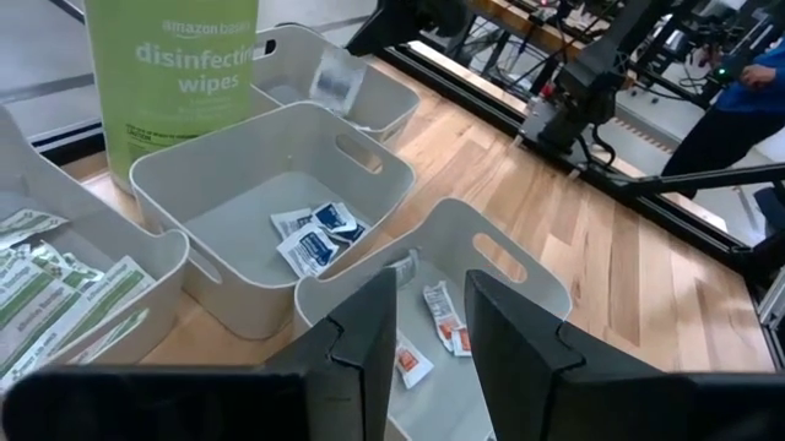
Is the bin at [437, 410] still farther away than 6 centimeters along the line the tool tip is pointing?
yes
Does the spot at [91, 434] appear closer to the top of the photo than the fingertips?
No.
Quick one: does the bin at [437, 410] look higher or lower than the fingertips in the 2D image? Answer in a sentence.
In the 2D image, the bin at [437, 410] appears lower than the fingertips.
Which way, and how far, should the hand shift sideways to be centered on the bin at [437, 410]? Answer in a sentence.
To be in line with the bin at [437, 410], the fingertips should slide 2.1 centimeters to the right.
